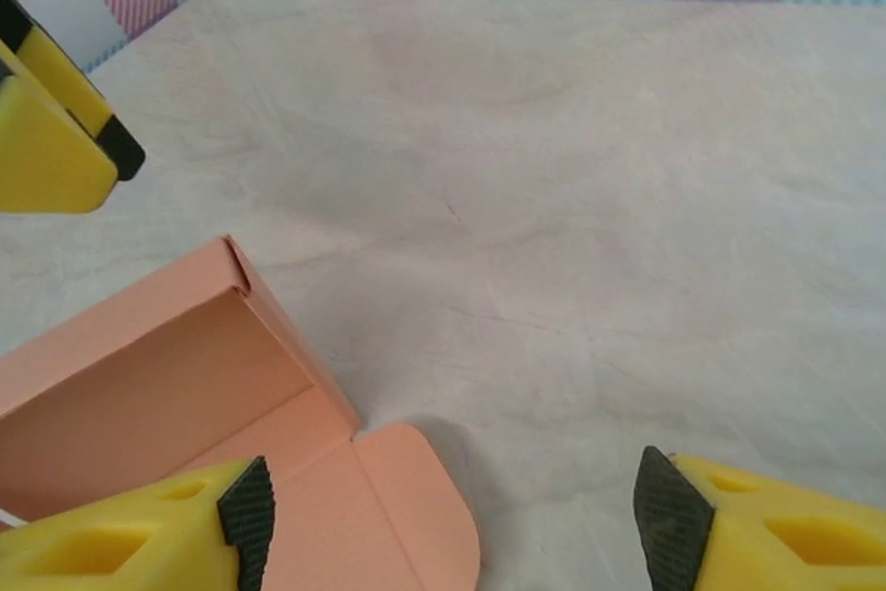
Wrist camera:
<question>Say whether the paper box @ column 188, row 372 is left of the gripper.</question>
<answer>Yes</answer>
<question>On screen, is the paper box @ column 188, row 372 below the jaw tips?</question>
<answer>No.</answer>
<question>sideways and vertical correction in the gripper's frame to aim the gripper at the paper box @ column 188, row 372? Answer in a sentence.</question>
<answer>The gripper should go 10.8 cm to the left and 7.3 cm down.</answer>
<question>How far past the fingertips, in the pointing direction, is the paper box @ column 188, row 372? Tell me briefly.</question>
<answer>Estimated 12.8 cm.</answer>
